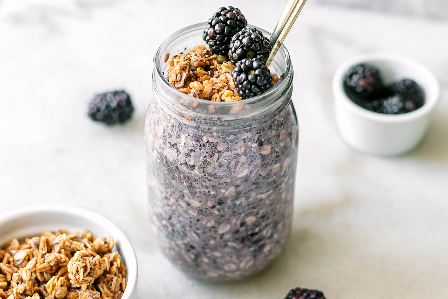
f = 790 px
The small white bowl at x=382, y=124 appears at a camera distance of 518 mm.
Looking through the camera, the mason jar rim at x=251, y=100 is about 376 mm away.
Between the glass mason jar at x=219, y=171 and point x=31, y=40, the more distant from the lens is point x=31, y=40.
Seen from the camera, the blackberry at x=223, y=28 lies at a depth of 392 mm.
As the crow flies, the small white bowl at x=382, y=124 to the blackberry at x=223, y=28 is 168 mm.
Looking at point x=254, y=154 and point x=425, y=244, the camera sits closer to point x=254, y=154.
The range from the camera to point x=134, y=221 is 510 mm.
